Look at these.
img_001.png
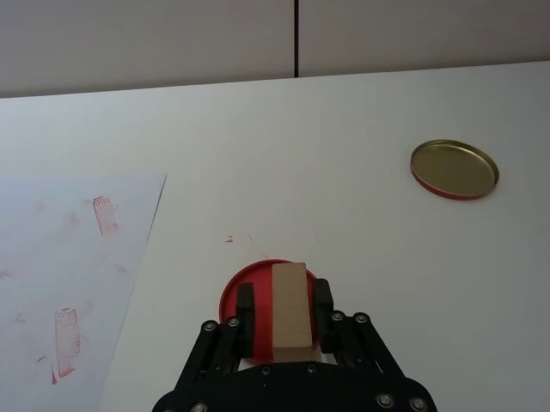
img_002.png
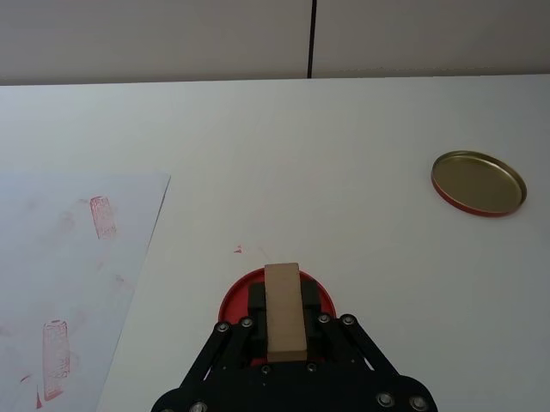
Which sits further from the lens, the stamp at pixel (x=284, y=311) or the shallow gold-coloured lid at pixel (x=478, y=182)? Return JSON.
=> {"estimate": "shallow gold-coloured lid"}
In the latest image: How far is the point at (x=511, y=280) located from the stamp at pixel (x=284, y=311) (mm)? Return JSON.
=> {"estimate_mm": 140}
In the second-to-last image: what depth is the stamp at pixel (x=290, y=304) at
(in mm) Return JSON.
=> {"estimate_mm": 163}
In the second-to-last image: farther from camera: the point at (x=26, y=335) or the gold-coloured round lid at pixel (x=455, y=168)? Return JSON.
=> {"estimate": "gold-coloured round lid at pixel (x=455, y=168)"}
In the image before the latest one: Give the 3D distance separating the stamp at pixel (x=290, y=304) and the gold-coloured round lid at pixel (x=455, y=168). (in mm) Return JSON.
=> {"estimate_mm": 203}
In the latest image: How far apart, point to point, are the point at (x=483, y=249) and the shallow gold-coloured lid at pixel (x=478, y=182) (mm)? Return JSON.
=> {"estimate_mm": 57}
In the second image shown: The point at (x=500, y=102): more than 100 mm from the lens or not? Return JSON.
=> {"estimate": true}
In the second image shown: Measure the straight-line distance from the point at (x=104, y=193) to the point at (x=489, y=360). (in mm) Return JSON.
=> {"estimate_mm": 256}
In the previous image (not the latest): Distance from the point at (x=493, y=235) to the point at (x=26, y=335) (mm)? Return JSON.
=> {"estimate_mm": 316}
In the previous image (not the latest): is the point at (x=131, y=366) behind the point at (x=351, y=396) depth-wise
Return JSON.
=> {"estimate": true}
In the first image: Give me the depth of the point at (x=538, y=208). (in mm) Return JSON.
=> {"estimate_mm": 253}
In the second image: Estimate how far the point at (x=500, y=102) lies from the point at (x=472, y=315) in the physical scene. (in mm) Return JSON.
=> {"estimate_mm": 225}
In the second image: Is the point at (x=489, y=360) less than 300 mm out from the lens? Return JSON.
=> {"estimate": true}
